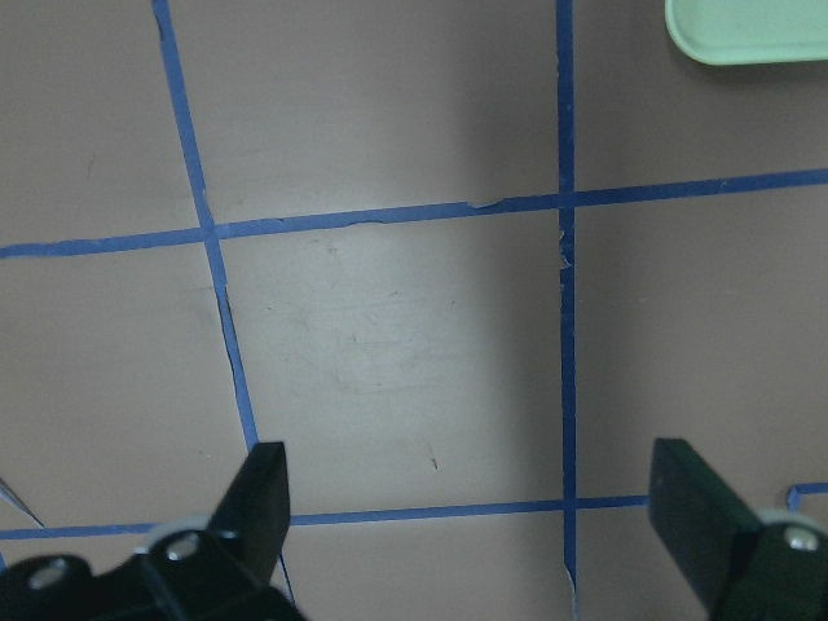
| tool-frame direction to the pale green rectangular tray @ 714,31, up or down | up |
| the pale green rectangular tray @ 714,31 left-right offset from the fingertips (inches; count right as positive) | +6.1 |
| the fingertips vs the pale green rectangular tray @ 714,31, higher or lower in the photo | lower |
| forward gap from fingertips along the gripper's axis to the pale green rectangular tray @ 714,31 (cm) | 24.1 |
